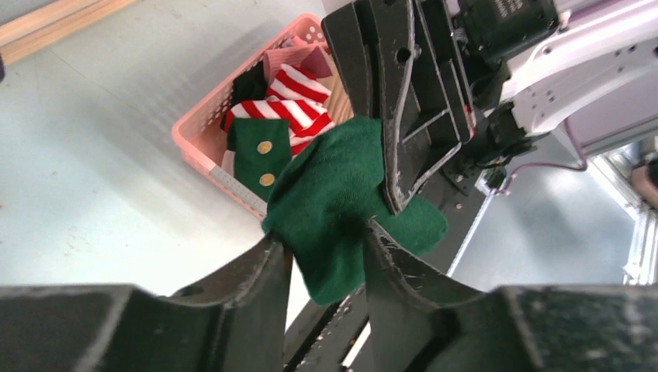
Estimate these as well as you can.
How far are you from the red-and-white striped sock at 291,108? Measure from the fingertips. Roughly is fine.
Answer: 31 cm
